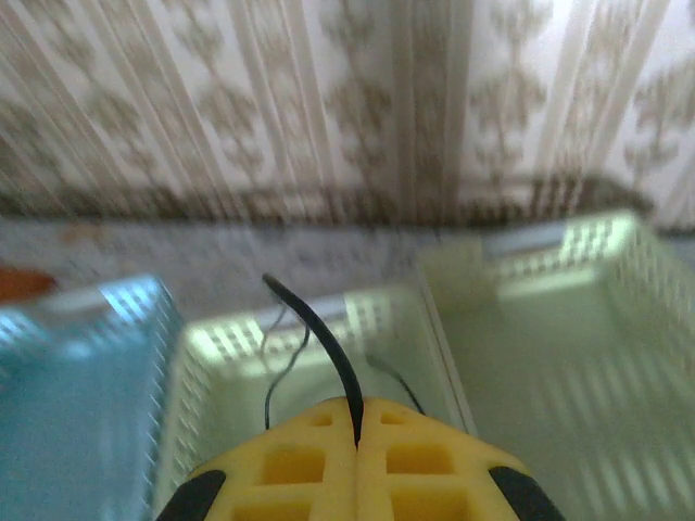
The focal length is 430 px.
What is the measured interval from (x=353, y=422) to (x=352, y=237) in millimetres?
450

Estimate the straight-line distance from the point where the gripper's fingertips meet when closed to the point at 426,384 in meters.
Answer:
0.297

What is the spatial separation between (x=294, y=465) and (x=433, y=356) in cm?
26.7

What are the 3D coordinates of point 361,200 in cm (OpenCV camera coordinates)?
(1.3, -7.2, 51.3)

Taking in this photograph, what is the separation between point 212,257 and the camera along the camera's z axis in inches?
20.92

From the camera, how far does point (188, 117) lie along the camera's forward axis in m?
0.462

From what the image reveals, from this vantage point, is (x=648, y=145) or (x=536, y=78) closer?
(x=536, y=78)

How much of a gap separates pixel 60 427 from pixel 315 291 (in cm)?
28.3

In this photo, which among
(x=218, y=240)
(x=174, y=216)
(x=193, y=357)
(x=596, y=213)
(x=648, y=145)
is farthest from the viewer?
(x=174, y=216)

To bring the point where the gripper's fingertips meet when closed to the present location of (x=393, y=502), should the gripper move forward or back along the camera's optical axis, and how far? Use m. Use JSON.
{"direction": "back", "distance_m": 0.037}

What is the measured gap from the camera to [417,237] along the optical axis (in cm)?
51.1

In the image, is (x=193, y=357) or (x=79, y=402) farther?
(x=79, y=402)

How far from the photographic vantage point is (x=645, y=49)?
339 mm

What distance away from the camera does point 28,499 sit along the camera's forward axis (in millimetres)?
368

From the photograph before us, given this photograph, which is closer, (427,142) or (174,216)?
(427,142)

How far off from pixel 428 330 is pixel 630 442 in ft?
0.610

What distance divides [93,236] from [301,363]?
14.94 inches

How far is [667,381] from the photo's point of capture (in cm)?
36.1

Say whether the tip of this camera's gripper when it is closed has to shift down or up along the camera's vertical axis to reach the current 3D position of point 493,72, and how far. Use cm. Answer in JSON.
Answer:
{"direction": "up", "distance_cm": 20.2}

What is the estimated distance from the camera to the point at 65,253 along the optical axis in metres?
0.572

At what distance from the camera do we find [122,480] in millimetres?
368

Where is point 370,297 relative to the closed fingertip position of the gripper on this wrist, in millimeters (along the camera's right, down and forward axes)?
(16, -3, 276)

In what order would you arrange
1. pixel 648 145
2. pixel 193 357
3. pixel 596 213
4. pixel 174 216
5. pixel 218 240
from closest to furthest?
pixel 193 357 < pixel 648 145 < pixel 596 213 < pixel 218 240 < pixel 174 216

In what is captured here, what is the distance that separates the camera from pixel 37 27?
1.341 ft

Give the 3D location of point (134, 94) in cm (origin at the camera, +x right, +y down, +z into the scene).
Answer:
(-23.3, -17.7, 45.1)

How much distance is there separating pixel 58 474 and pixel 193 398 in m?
0.160

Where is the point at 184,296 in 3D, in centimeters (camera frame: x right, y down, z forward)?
(-19.6, 4.3, 49.6)
